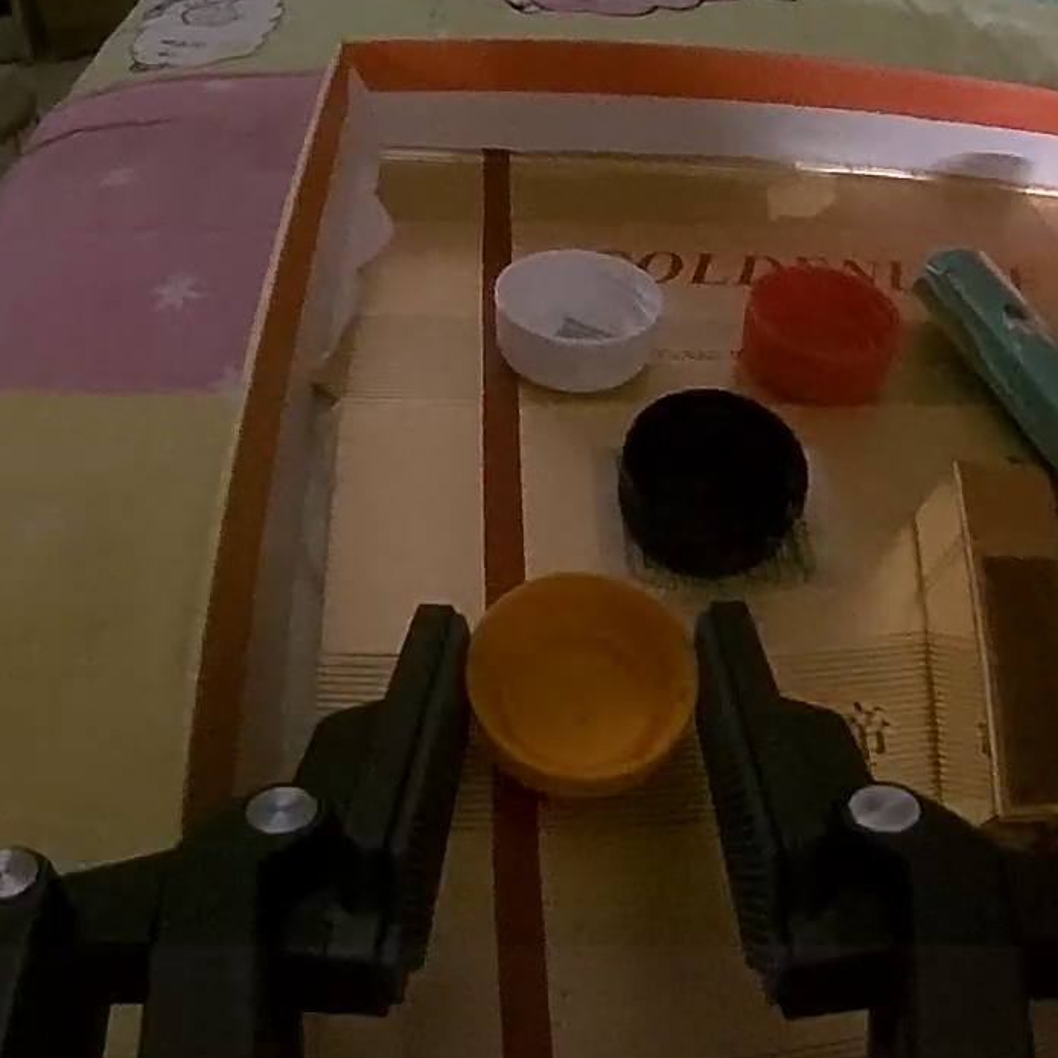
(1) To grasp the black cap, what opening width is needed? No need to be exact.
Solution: Approximately 3 centimetres.
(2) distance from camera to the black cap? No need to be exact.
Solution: Approximately 15 centimetres.
